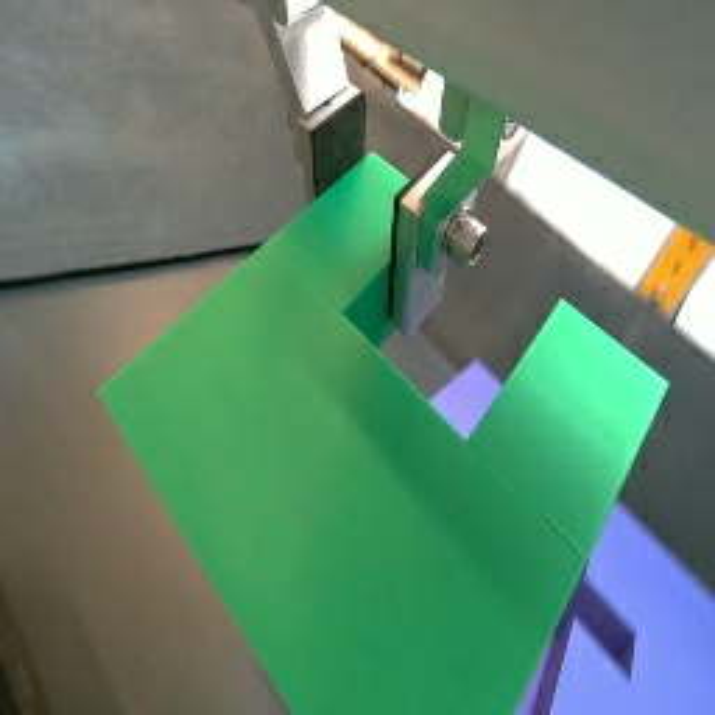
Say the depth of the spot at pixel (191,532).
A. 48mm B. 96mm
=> B
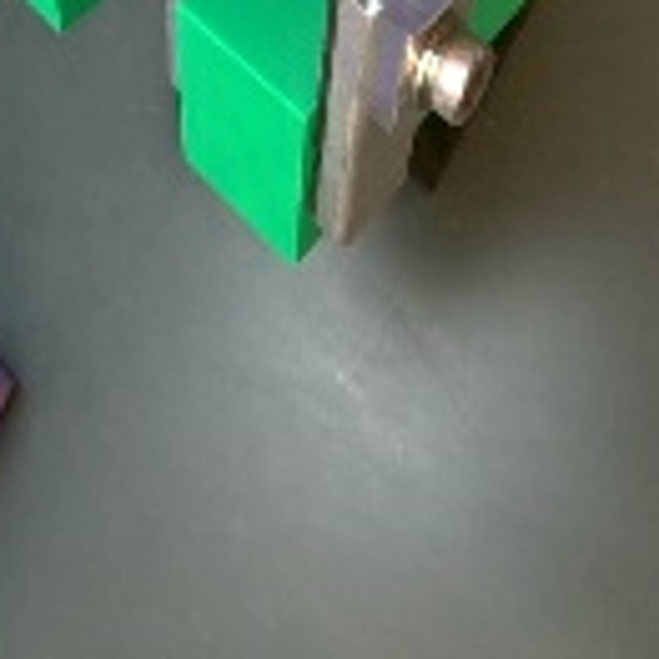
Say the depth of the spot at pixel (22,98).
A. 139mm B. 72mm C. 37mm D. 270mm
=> D
